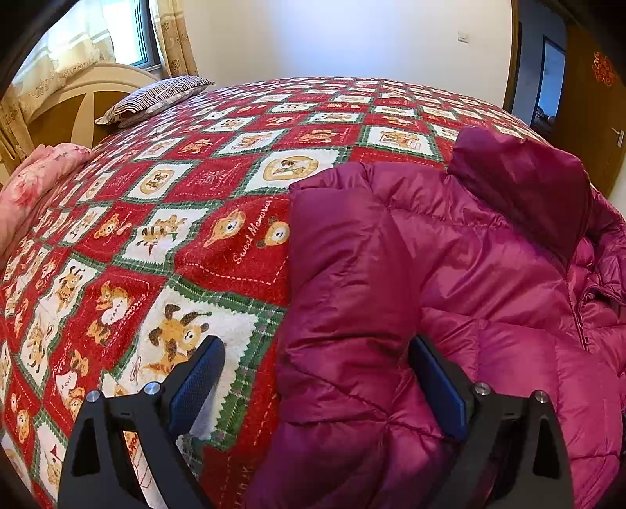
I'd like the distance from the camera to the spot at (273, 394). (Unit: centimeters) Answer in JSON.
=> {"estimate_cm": 9.6}
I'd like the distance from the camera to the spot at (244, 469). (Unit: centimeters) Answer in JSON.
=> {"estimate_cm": 7.3}
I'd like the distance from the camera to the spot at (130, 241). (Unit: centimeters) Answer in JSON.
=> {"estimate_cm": 18.1}
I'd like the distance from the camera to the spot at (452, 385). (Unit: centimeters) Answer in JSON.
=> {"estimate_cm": 6.7}
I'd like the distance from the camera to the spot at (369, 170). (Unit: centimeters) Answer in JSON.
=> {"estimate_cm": 14.2}
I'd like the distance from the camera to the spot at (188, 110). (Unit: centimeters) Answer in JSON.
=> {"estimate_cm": 59.1}
